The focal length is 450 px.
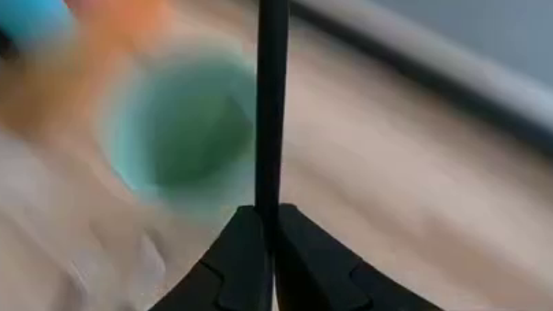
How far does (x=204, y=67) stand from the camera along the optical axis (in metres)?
0.228

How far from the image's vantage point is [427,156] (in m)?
0.295

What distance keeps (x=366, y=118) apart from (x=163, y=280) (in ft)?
0.560

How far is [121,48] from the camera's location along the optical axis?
1.137ft

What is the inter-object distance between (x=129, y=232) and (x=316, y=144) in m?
0.138

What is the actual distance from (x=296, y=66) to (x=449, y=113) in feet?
0.356

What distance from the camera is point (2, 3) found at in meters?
0.272

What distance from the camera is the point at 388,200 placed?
0.286 meters

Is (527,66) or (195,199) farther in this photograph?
(527,66)

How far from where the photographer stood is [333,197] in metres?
0.289

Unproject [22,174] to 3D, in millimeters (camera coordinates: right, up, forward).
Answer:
(-187, -14, 307)

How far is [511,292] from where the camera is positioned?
26.2 cm

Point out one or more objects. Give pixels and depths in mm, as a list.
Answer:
- thin dark brush (270,62): 94 mm

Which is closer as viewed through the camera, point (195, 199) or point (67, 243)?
point (195, 199)

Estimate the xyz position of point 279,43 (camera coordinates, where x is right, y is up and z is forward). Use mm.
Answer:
(0, 24, 93)

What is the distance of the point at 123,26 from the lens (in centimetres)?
33.8

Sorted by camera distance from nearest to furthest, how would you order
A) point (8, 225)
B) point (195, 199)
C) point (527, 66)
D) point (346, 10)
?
1. point (195, 199)
2. point (8, 225)
3. point (346, 10)
4. point (527, 66)

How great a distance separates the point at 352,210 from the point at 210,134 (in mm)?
102
